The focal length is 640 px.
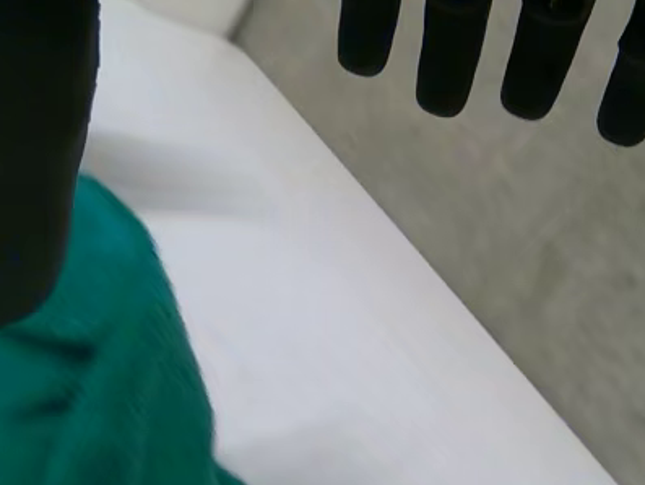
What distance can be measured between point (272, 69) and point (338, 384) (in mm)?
607

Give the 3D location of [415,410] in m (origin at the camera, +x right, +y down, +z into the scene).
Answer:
(0.076, 0.138, 0.514)

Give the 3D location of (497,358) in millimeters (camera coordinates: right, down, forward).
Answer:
(193, 128, 691)

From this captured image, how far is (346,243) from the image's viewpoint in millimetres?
684

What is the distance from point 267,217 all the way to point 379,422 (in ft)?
0.782

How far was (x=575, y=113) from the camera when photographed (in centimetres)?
67.3

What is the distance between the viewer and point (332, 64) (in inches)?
35.02

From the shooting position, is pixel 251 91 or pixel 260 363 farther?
pixel 251 91

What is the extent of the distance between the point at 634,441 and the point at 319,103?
1.903ft

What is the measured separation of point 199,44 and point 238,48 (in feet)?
0.327

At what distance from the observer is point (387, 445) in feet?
1.507

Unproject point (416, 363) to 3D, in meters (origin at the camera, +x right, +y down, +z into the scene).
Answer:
(0.086, 0.110, 0.574)

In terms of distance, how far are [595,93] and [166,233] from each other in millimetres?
457

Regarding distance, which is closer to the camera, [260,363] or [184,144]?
[260,363]

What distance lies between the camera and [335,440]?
433mm

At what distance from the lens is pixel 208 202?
0.581 metres

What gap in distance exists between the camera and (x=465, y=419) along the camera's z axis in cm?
55.2

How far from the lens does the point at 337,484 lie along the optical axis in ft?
1.318

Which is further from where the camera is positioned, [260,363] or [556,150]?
[556,150]

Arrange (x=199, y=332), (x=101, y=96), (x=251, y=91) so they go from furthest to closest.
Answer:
(x=251, y=91) > (x=101, y=96) > (x=199, y=332)

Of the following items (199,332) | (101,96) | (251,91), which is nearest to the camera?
(199,332)

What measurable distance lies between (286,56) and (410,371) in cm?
55.9

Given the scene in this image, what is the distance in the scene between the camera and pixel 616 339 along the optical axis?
637 millimetres
